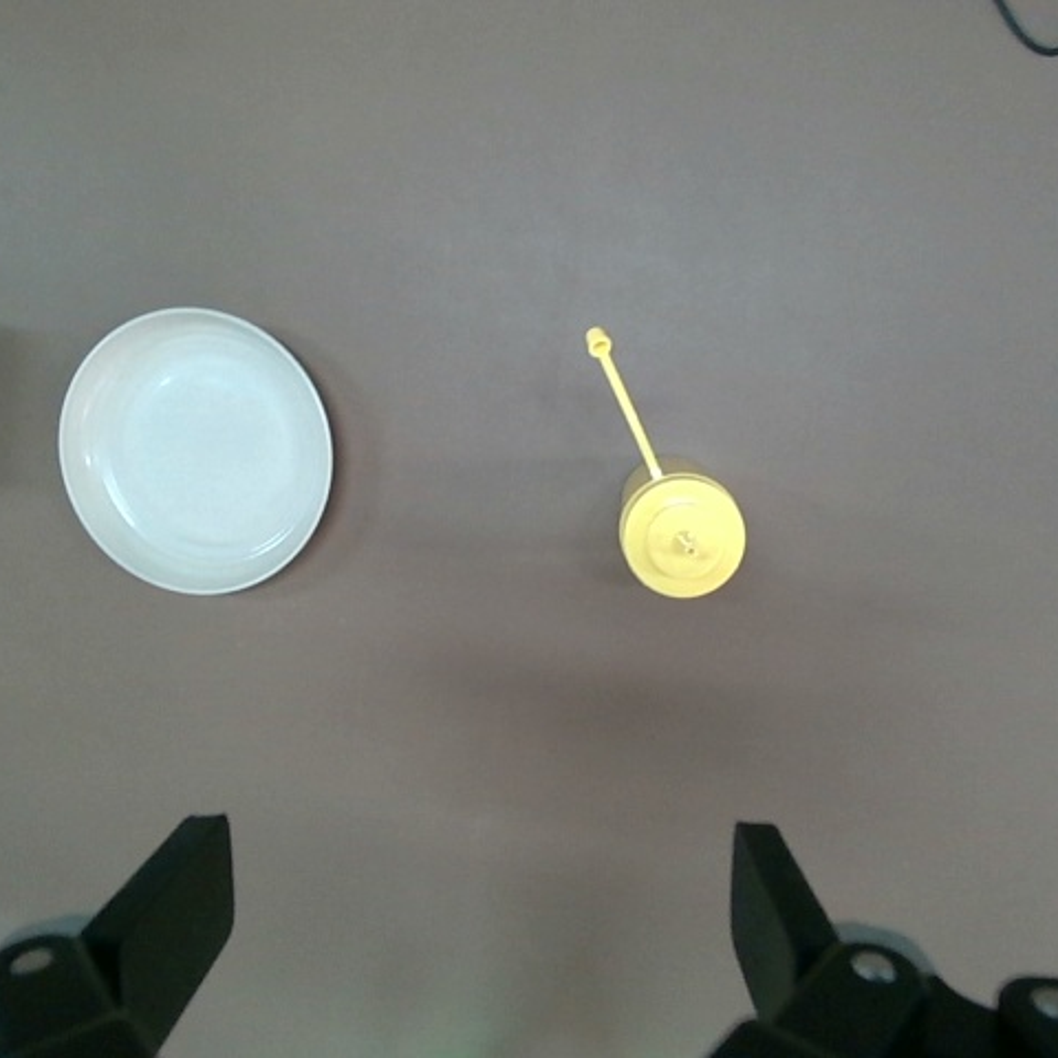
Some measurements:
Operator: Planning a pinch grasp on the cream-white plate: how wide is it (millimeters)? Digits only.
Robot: 195
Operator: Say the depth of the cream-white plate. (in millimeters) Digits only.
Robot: 606
